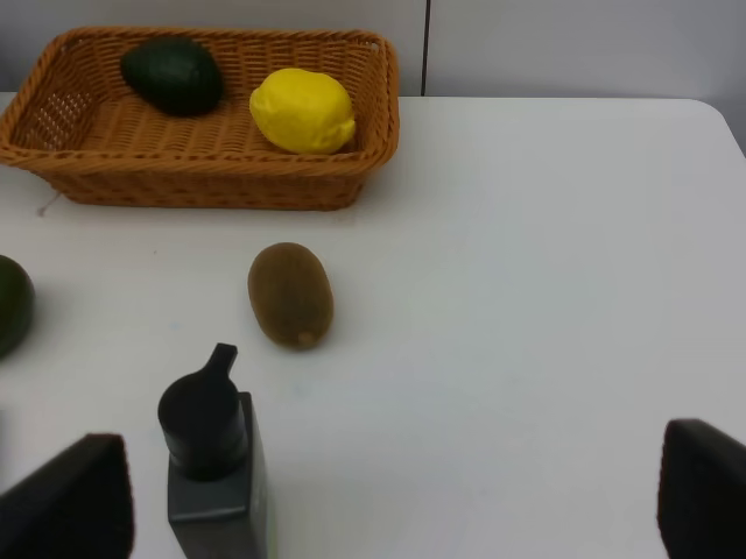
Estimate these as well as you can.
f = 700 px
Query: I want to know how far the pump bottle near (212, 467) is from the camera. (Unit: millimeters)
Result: ~275 mm
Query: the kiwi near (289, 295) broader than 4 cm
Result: Yes
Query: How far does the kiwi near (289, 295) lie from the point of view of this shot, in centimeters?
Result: ~44.5 cm
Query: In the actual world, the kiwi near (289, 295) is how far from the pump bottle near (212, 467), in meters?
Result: ~0.183 m
